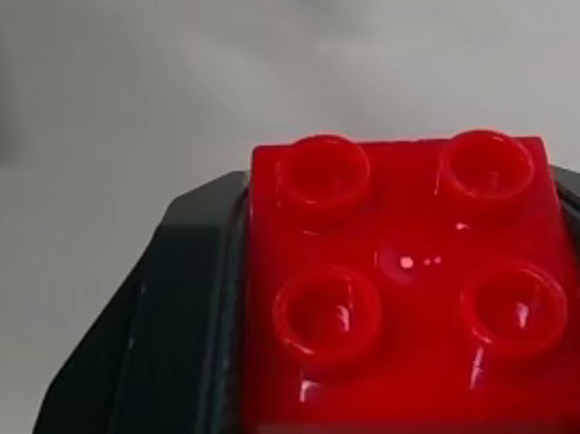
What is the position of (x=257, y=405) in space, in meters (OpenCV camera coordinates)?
(-0.003, 0.015, 0.072)

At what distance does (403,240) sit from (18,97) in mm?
119

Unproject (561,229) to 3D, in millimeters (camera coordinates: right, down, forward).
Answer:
(25, 1, 78)

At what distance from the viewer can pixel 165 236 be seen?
0.258 ft

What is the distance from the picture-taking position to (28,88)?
175 mm

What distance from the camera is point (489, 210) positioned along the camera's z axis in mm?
77

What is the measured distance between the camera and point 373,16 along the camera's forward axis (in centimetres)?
18.3

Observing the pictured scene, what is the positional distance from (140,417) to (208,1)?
14.1 centimetres

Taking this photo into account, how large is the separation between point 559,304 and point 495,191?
0.046ft

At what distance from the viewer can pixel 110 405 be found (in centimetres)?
6.4

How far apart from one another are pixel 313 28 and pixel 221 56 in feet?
0.07

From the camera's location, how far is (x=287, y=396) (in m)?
0.07

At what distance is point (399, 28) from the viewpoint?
7.08 inches

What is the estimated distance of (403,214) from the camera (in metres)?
0.08

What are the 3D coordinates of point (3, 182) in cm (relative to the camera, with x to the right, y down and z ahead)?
(-5.4, -0.7, 16.1)

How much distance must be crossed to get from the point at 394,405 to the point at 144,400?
2.0cm

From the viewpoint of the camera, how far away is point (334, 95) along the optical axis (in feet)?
0.56
